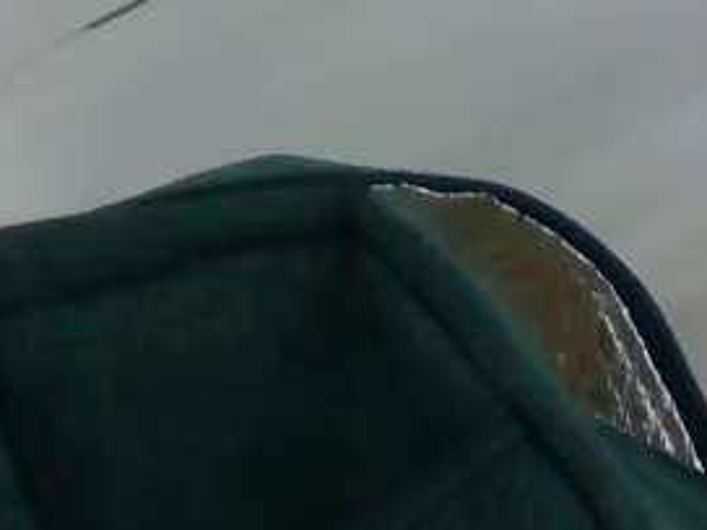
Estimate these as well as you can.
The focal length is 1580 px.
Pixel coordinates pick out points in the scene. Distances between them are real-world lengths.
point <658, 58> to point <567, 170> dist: 15 cm
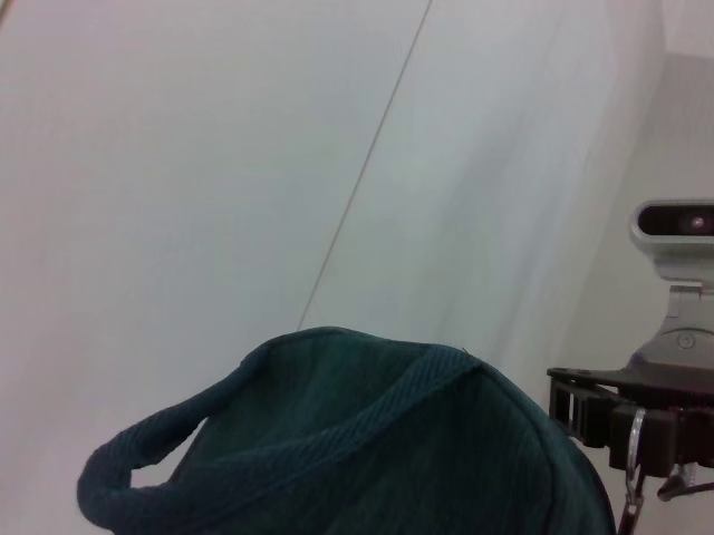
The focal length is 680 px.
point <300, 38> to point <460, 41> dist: 28 cm
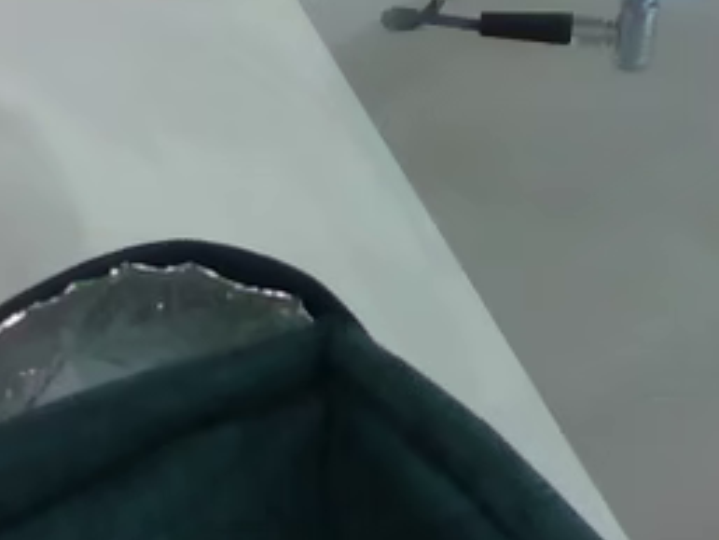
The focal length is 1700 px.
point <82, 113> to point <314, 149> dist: 18 cm
